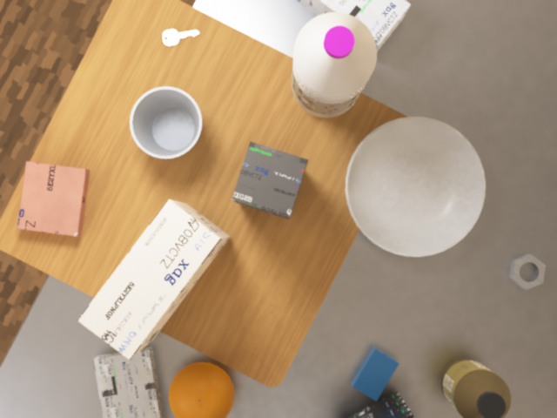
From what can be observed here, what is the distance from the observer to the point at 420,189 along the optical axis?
53.04 inches

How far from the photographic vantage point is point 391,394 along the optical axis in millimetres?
1346

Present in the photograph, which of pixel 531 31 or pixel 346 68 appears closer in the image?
pixel 346 68

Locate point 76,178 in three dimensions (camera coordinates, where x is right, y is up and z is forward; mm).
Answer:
(-252, 38, 1324)

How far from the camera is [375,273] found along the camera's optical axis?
53.17 inches

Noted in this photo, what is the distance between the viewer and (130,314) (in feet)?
3.730

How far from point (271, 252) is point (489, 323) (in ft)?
0.950

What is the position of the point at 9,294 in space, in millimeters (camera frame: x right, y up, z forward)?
(-524, -167, 2073)

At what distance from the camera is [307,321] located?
134.9 centimetres

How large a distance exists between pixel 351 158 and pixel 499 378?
12.47 inches

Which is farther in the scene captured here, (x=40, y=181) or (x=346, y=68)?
(x=40, y=181)

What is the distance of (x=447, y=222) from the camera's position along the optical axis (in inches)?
52.65

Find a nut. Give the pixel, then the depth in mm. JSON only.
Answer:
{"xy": [537, 276], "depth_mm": 1332}

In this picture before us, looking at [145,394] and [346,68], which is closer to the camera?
[346,68]

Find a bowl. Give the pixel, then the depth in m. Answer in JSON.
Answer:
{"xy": [415, 186], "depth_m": 1.347}

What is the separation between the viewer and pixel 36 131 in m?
2.078

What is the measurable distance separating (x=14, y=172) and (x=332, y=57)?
3.840ft

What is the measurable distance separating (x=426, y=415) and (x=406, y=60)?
45.1 centimetres

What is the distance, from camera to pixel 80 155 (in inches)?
53.28
